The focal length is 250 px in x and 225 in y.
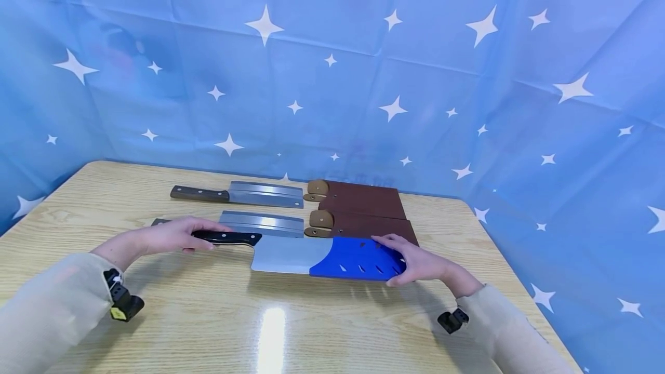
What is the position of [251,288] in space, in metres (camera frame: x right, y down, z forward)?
(-0.128, 0.194, 0.422)

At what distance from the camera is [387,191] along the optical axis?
2.220 ft

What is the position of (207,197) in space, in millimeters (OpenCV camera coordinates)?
(-258, 27, 536)

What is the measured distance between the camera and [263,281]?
438 millimetres

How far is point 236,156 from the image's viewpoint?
59.6 cm

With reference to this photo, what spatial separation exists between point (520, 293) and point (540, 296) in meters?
0.04

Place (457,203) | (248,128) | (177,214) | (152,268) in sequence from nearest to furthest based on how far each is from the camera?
1. (152,268)
2. (177,214)
3. (248,128)
4. (457,203)

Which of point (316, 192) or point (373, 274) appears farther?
point (316, 192)

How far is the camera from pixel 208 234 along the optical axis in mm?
411

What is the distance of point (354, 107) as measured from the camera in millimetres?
536

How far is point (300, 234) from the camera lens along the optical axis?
522 millimetres

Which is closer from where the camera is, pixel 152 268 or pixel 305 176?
pixel 152 268

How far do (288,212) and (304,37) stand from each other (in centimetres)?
38.8

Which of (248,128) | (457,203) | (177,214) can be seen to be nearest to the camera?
(177,214)

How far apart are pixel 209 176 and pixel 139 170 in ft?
0.53

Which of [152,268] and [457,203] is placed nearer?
[152,268]

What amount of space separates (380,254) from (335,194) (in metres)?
0.23

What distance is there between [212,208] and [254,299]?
0.761 ft

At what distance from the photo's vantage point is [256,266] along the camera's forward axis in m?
0.38

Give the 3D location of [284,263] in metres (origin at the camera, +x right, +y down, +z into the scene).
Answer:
(-0.066, 0.138, 0.399)

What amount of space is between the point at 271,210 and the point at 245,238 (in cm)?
14.3

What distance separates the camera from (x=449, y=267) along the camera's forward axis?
38.7 centimetres

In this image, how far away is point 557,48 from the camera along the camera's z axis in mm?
441
